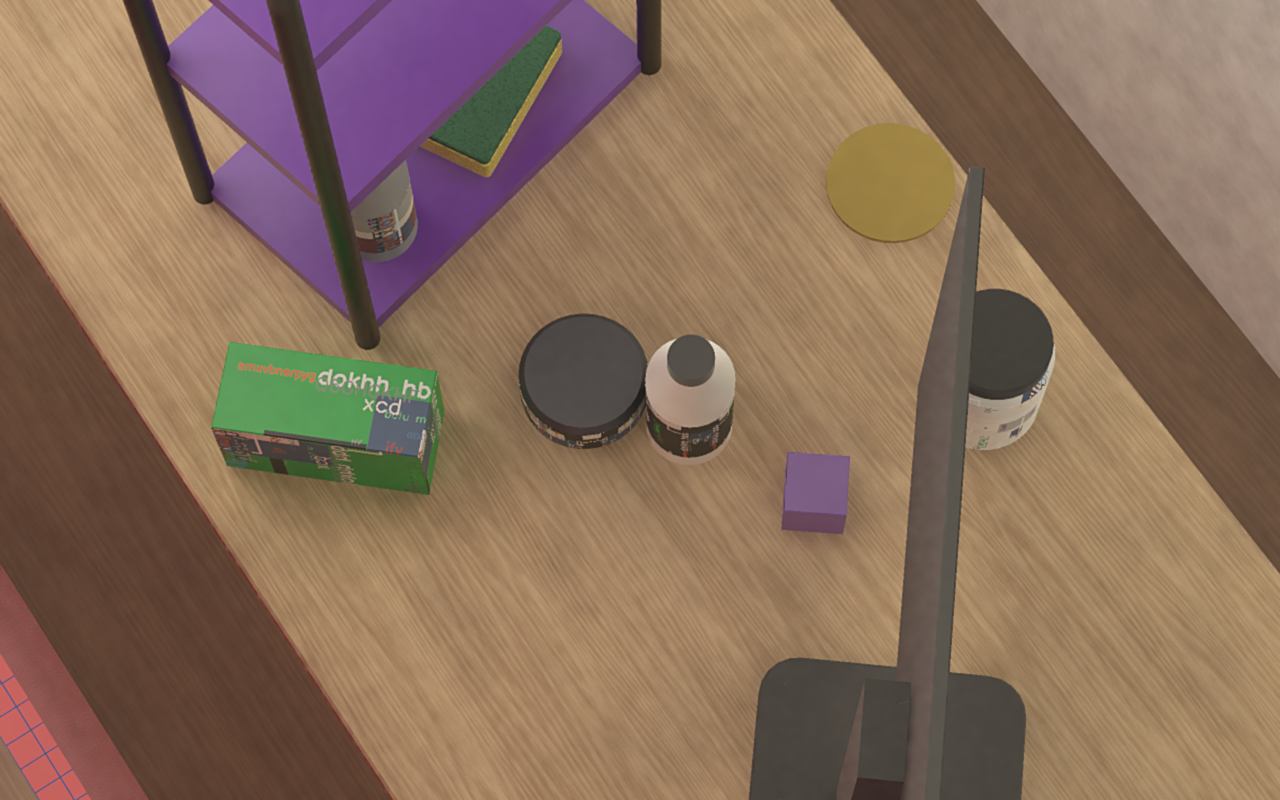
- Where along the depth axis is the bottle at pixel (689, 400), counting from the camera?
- The distance from the camera to the bottle at pixel (689, 400) is 1.86 m.
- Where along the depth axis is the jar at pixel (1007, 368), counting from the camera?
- The distance from the camera to the jar at pixel (1007, 368) is 1.86 m.
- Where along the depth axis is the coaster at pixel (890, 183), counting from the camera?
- The distance from the camera to the coaster at pixel (890, 183) is 2.02 m.
